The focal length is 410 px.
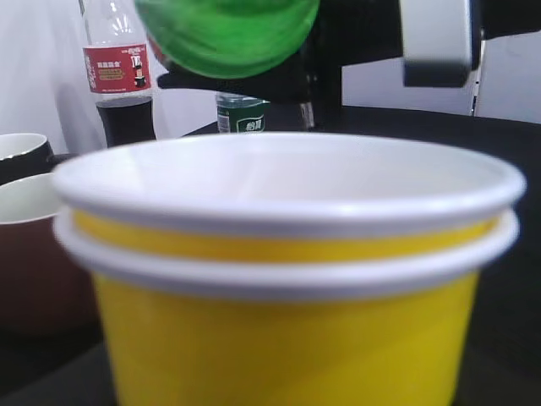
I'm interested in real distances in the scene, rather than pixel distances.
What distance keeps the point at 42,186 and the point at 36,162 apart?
86 millimetres

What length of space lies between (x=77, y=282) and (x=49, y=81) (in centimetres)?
30.1

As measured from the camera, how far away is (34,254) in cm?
22.3

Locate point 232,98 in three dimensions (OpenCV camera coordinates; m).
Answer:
(-0.043, -0.101, 0.462)

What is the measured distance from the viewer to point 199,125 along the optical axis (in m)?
0.631

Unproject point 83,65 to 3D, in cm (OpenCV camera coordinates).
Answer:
(-21.4, -14.1, 47.9)

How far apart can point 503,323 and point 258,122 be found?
0.323 m

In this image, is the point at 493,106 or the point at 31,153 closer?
the point at 31,153

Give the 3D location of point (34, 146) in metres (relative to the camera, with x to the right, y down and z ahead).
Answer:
(-0.219, -0.039, 0.388)

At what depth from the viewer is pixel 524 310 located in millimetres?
246

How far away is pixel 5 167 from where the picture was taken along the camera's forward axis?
1.109ft

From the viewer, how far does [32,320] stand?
9.31 inches

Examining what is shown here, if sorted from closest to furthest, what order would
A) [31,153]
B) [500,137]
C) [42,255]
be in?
1. [42,255]
2. [31,153]
3. [500,137]

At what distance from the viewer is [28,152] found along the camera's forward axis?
1.147 feet

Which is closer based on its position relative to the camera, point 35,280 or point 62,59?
point 35,280

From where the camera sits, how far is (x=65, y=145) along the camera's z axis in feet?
1.579

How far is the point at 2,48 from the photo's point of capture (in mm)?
402

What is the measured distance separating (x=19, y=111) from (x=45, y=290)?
27.6 centimetres

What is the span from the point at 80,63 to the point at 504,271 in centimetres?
46.5

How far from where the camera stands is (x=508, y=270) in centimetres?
28.2

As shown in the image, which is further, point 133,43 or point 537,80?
point 537,80

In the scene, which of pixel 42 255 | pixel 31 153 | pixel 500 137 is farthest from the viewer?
pixel 500 137

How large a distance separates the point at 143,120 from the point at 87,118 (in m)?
0.109
